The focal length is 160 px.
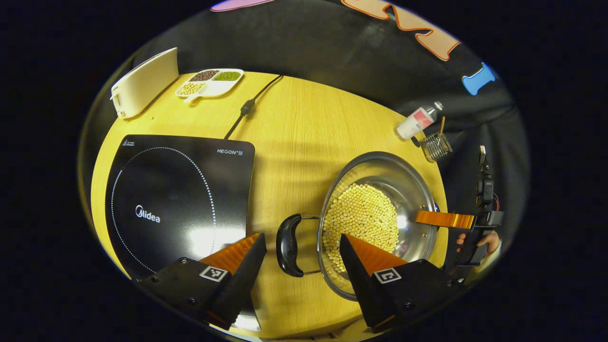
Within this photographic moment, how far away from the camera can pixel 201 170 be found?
154 millimetres

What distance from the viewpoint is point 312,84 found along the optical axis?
37.2 centimetres

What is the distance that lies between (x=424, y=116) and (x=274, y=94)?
0.394 m

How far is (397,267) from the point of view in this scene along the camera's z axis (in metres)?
0.068

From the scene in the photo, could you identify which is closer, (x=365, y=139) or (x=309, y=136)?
(x=309, y=136)

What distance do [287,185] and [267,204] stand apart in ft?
0.152

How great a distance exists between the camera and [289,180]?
0.243 m

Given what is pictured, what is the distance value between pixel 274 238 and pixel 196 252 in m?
0.113

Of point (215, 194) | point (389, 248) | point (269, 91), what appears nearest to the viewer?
point (215, 194)

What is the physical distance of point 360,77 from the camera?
0.335 m

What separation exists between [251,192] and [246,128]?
140 mm

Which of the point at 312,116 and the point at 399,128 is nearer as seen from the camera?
the point at 312,116

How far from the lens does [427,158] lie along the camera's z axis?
404 mm

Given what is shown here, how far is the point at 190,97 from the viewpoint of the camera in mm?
223

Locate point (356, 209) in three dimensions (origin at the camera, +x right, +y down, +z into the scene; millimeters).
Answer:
(90, 70, 246)

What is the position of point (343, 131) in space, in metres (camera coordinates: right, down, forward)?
(0.089, -0.109, 0.326)

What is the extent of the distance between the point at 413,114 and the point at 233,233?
1.624 feet

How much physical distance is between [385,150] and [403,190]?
13.1cm

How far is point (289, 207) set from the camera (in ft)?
0.739

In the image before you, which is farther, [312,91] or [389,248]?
[312,91]

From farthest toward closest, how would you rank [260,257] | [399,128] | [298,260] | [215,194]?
1. [399,128]
2. [298,260]
3. [215,194]
4. [260,257]

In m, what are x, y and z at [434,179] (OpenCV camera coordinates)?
(0.454, 0.022, 0.383)

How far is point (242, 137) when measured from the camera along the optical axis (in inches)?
9.84
